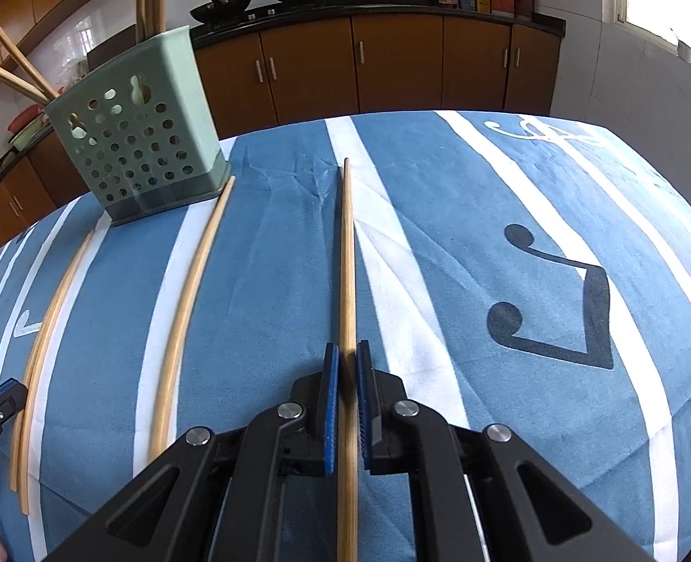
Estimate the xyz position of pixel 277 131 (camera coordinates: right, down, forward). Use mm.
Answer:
(-74, -161, 289)

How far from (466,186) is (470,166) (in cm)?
3.4

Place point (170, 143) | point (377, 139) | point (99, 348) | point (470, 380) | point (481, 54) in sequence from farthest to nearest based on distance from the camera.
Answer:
point (481, 54) > point (377, 139) > point (170, 143) > point (99, 348) > point (470, 380)

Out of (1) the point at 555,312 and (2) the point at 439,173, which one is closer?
(1) the point at 555,312

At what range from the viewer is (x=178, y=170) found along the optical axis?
19.7cm

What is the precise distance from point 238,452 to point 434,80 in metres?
1.49

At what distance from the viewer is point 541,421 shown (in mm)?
99

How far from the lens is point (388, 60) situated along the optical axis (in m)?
1.02

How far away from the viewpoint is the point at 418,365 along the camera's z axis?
12.4 cm

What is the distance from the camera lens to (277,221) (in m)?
0.19

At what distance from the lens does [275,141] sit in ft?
0.90

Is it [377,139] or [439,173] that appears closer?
[439,173]

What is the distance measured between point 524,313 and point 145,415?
0.20 m

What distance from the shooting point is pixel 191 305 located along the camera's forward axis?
0.15 meters

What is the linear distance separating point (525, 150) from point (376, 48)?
111.7 cm

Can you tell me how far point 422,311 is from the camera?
14.1 centimetres

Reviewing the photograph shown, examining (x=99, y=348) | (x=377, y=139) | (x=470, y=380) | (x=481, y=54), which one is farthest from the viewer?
(x=481, y=54)

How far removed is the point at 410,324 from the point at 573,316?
94 millimetres

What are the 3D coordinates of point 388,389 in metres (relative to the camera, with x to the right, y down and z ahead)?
(0.013, 0.032, 0.084)

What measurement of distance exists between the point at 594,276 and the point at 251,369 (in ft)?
0.68

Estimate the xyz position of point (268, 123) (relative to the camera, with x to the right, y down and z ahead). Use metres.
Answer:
(-0.350, -0.709, 1.186)

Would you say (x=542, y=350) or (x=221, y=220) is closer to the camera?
(x=542, y=350)

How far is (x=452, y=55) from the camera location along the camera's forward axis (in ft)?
3.30
